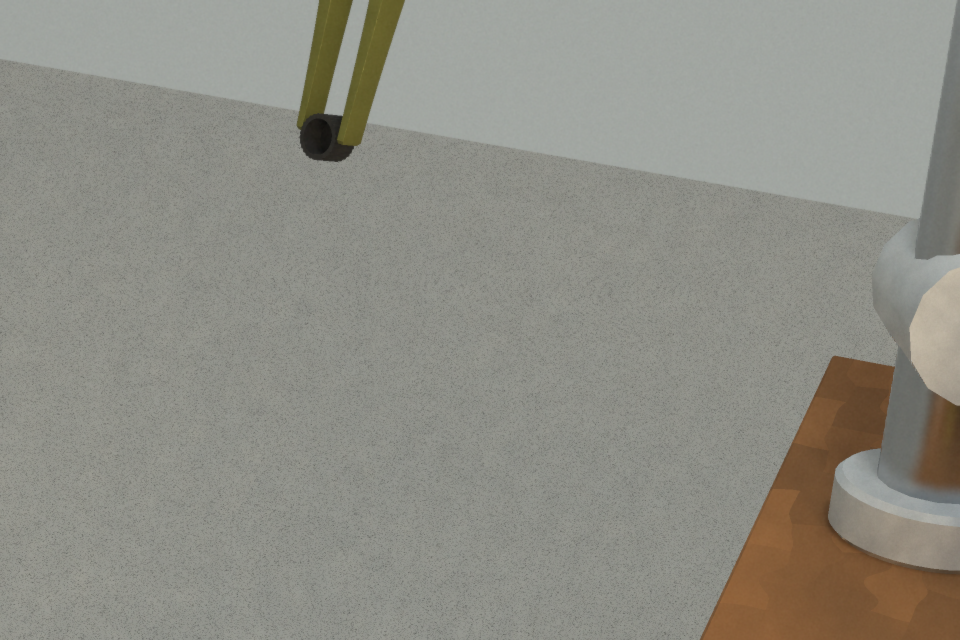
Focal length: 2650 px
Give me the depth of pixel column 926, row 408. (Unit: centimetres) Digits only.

151

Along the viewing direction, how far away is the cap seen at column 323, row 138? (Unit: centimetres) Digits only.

147

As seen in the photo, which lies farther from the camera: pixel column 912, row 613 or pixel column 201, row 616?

pixel column 201, row 616

